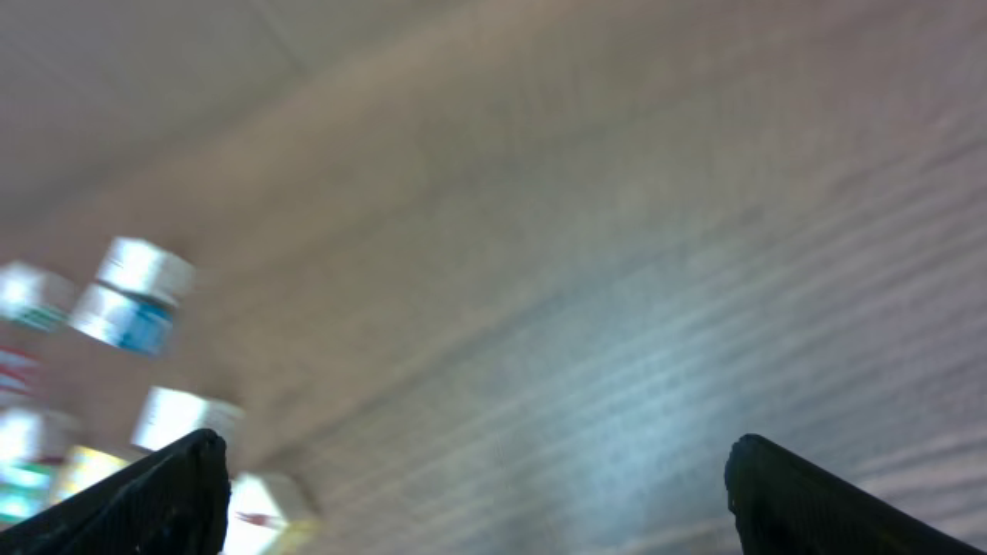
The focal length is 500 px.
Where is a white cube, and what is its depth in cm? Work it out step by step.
Location: (142, 270)
Edge pixels: (136, 295), (158, 249)
Size in pixels = √((158 − 136)² + (295 − 249)²) = 51 px
True size ≈ 3.3 cm
Distance = focal length × true size / size in pixels = 500 × 3.3 / 51 = 32.4 cm
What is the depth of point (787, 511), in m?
0.08
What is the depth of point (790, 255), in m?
0.23
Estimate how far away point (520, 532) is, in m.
0.22
